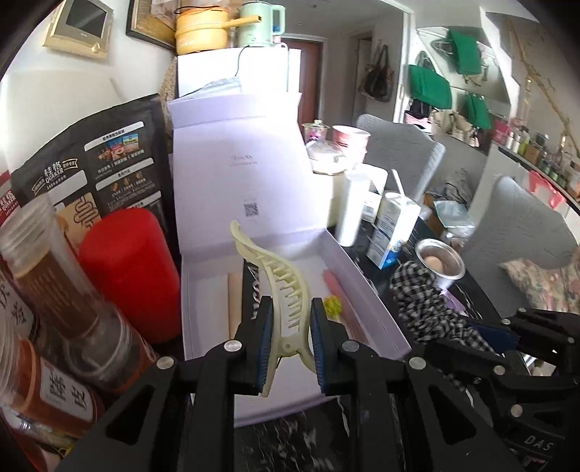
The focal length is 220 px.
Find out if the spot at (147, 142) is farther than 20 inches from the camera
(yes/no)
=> no
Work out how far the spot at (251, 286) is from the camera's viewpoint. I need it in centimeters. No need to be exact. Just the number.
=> 24
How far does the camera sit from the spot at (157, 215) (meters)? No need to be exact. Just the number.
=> 0.27
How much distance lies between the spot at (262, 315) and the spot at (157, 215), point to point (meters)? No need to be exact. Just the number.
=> 0.25
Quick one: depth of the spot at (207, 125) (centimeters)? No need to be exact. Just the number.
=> 33
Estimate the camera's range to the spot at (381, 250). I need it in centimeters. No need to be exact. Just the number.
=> 35
